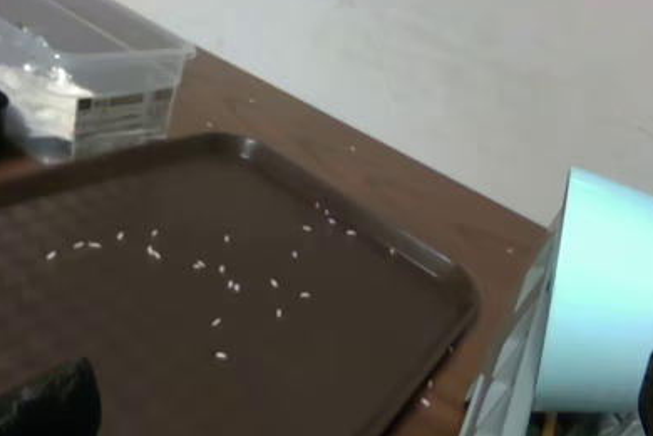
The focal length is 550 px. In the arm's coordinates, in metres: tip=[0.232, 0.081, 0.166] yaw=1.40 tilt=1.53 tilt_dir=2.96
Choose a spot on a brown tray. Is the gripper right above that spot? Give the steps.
Brown tray: at (253, 426)
Going straight down, the gripper lands: below the picture
Gap right in the picture ~ -0.012 m
Gap up in the picture ~ 0.129 m
Picture right, in the arm's axes = (cos(yaw), sin(yaw)) = (cos(1.40), sin(1.40)) = (0.170, 0.985)
Picture up, in the arm's axes = (-sin(yaw), cos(yaw)) = (-0.985, 0.170)
Move = gap right * picture right + gap up * picture up = -0.012 * (0.170, 0.985) + 0.129 * (-0.985, 0.170) = (-0.129, 0.010) m
Goal = tip + move = (0.232, 0.081) + (-0.129, 0.010) = (0.103, 0.091) m
Length of the move = sqrt((-0.129)**2 + 0.010**2) = 0.129 m
Lined up (within 0.02 m)? 0.129 >= 0.02, so no
